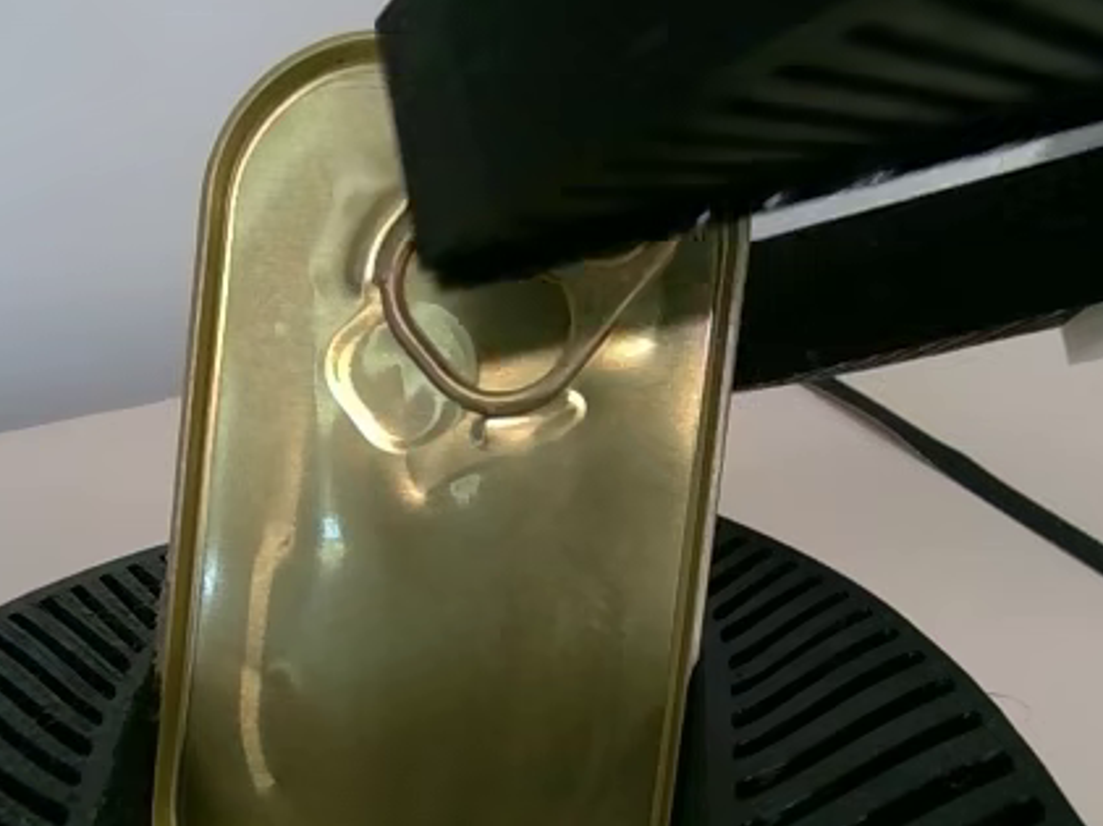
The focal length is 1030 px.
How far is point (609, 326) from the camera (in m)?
0.097
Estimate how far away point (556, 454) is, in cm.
9.8
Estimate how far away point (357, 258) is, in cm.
9.9
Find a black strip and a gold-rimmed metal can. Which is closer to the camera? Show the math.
Black strip: pixel (957, 468), depth ≈ 51.7 cm
Gold-rimmed metal can: pixel (433, 601), depth ≈ 9.9 cm
Depths: 9.9 < 51.7
Closer to the camera: gold-rimmed metal can
